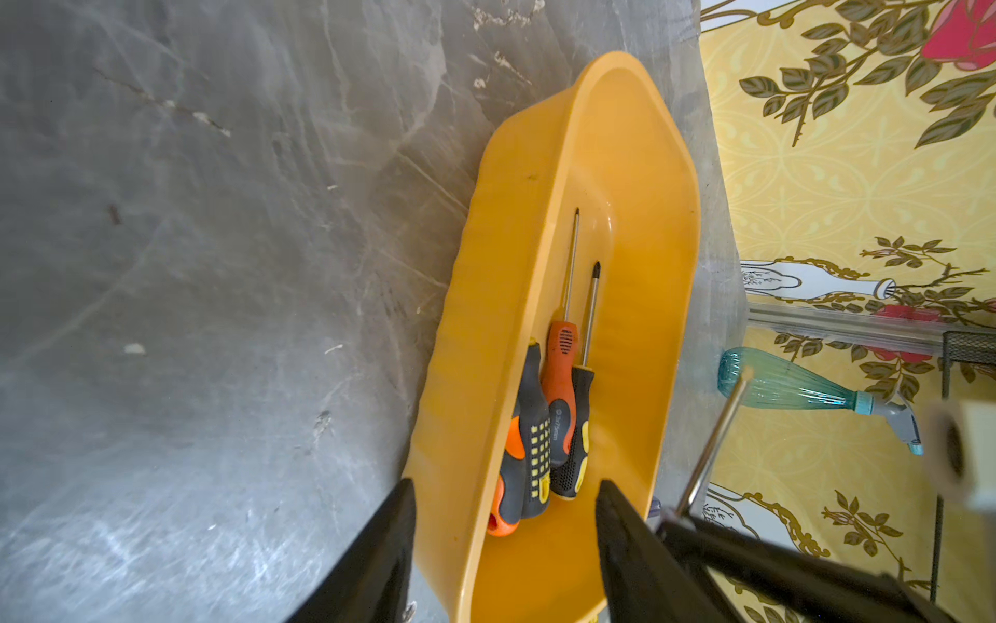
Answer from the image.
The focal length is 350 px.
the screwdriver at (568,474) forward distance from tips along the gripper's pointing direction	9.6 centimeters
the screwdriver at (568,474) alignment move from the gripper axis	Right 4.5 centimeters; down 11.2 centimeters
